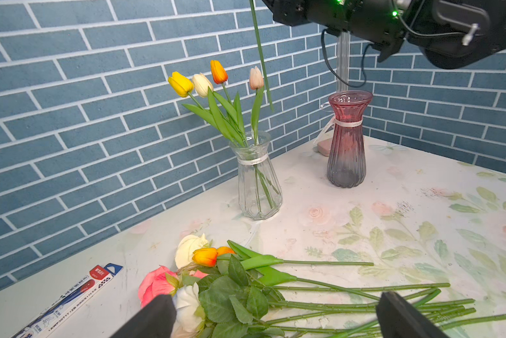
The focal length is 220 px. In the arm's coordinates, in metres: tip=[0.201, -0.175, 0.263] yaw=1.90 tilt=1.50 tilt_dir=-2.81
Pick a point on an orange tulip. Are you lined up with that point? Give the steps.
Orange tulip: pixel (205, 256)
Where the gripper would land if lowered vertically: below the picture
Gap right in the picture ≈ -0.145 m
Gap up in the picture ≈ 0.200 m
Picture right, in the arm's axes = (cos(yaw), sin(yaw)) = (cos(1.90), sin(1.90)) = (-0.323, 0.946)
Picture up, in the arm's axes = (-sin(yaw), cos(yaw)) = (-0.946, -0.323)
Move = gap right × picture right + gap up × picture up = -0.145 × (-0.323, 0.946) + 0.200 × (-0.946, -0.323) = (-0.142, -0.202) m
Target = tip + move = (0.201, -0.175) + (-0.142, -0.202) = (0.059, -0.377) m
Distance to move = √((-0.142)² + (-0.202)²) = 0.247 m
Lined up (within 0.02 m)? 0.247 ≥ 0.02, so no
